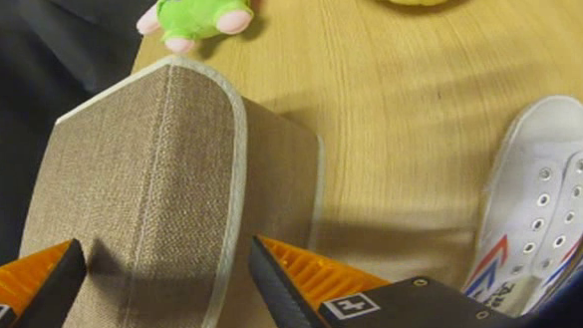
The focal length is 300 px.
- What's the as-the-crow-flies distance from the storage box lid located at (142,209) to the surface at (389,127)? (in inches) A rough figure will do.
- 9 inches
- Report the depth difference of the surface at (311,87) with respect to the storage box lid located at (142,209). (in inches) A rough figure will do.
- 8 inches
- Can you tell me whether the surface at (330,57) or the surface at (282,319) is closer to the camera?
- the surface at (282,319)
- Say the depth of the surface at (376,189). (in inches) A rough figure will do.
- 10 inches
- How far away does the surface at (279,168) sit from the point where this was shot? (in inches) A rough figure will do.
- 8 inches
